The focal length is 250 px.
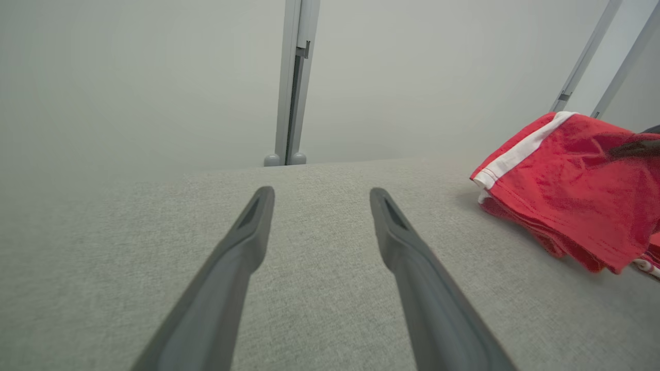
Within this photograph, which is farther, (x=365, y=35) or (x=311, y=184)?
(x=365, y=35)

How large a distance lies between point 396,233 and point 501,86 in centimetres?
96.7

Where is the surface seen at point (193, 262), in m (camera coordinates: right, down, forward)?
(-0.097, 0.060, 0.178)

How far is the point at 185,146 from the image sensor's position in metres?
0.536

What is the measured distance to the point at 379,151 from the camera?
0.765 metres

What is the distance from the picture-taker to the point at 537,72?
2.749 feet

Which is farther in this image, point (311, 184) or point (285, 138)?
point (285, 138)

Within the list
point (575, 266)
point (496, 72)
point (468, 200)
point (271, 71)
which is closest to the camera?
point (575, 266)

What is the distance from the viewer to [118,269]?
0.163 m

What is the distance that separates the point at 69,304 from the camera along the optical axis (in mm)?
138

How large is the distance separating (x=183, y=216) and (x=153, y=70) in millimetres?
374

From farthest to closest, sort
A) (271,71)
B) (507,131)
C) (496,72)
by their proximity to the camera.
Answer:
(507,131) → (496,72) → (271,71)

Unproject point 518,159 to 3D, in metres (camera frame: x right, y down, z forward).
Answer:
(0.213, -0.020, 0.278)

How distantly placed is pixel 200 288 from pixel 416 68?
72.4 cm

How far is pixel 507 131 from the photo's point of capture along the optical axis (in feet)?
3.104

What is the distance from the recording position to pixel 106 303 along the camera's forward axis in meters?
0.143

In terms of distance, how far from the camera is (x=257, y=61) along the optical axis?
1.660ft

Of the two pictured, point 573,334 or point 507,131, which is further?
point 507,131

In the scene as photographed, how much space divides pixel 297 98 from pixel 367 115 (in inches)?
7.84

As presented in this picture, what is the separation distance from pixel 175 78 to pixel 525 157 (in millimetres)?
568

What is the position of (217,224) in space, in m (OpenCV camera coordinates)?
(-0.095, 0.040, 0.215)

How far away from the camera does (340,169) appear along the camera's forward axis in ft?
1.163

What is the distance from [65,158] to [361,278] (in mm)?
602
